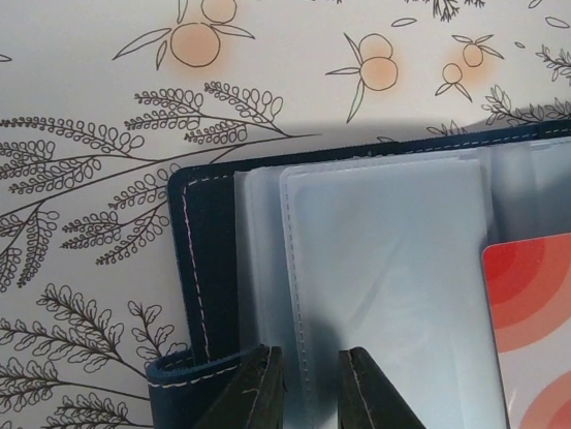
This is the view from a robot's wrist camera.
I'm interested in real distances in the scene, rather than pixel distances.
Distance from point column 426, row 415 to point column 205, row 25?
10.6 cm

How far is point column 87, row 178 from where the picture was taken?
10.0 cm

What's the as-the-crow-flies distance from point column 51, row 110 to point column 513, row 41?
12.5 cm

